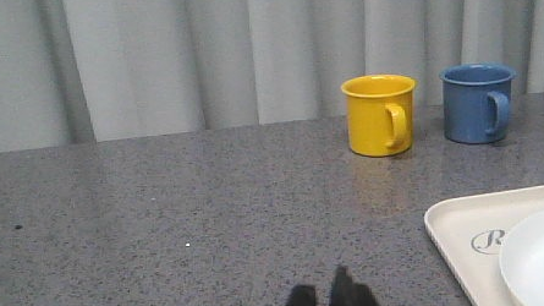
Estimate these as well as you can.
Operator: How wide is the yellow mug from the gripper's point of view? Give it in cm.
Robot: 6.7 centimetres
